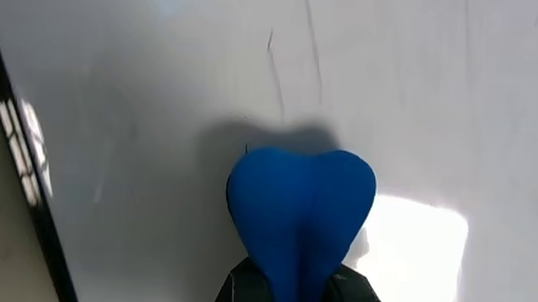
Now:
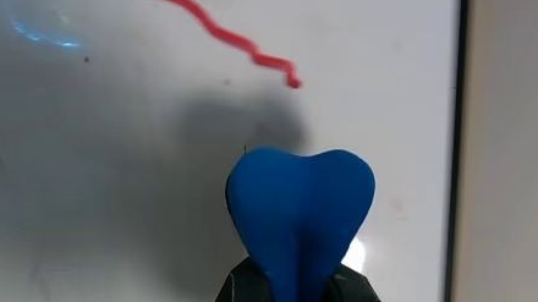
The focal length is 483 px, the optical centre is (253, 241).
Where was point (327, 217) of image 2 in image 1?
moved
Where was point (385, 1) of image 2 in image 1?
out of view
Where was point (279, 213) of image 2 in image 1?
moved
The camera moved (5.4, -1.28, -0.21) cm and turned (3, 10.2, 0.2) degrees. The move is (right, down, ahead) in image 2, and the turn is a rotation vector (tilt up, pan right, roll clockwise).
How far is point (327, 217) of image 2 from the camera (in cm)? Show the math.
Match in image 1: it moved, so can't triangulate
Depth ≈ 10.8 cm
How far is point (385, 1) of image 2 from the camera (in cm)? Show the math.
Match in image 1: out of view, so can't triangulate
Depth ≈ 13.1 cm
